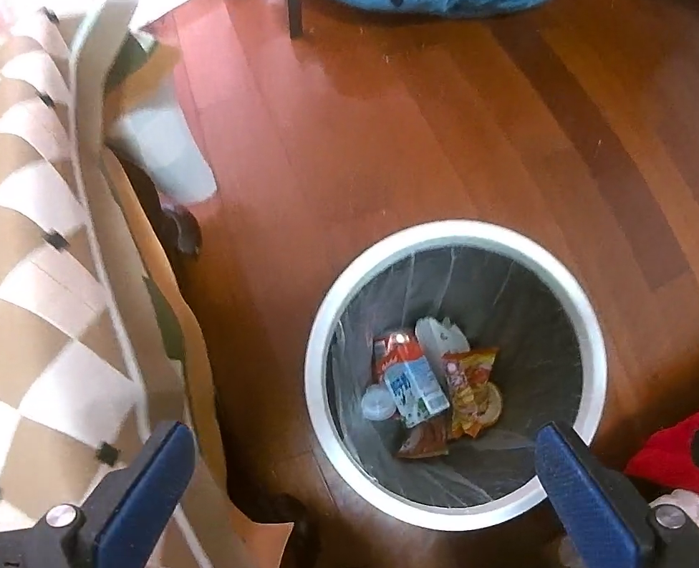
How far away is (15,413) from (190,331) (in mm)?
202

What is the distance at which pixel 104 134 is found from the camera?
418mm

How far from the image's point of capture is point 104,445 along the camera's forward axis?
17.9 cm

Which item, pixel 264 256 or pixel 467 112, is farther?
pixel 467 112

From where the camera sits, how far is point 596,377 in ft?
1.062

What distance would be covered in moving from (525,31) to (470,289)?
713 mm

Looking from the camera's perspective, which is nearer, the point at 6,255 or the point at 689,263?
the point at 6,255

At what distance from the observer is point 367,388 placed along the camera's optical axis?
52.0 cm

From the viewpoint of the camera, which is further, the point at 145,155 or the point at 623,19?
the point at 623,19

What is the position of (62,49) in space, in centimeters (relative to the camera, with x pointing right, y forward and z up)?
(-24.7, 27.7, 20.3)

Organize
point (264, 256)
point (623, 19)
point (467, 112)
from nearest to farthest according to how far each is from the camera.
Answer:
point (264, 256)
point (467, 112)
point (623, 19)

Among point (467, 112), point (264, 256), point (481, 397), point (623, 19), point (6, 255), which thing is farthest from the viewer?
point (623, 19)

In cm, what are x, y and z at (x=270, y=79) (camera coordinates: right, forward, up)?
(-14.8, 74.6, 38.0)

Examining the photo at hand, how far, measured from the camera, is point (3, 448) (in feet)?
0.494

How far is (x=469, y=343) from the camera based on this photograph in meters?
0.535

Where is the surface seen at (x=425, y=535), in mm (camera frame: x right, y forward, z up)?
(104, 531, -348)

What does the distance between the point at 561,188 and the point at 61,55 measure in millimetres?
733

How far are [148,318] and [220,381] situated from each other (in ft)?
1.139

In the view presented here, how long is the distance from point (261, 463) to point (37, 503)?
1.452 feet

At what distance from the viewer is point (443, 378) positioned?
1.616 ft

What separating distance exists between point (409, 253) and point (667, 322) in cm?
56.5

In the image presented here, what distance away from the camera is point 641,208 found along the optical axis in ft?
2.218

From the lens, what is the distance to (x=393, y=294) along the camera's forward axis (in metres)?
0.440
